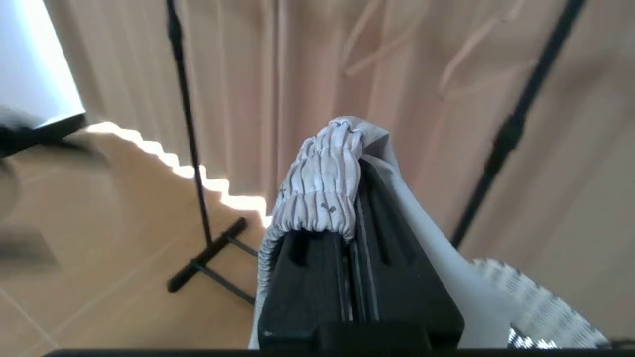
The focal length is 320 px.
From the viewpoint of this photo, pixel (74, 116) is 1.723 m away.
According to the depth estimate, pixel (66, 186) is 1.349 m from the camera.
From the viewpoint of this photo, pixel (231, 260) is 1.131 m away.
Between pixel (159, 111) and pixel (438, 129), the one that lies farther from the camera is pixel (159, 111).
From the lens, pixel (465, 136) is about 0.842 m away.
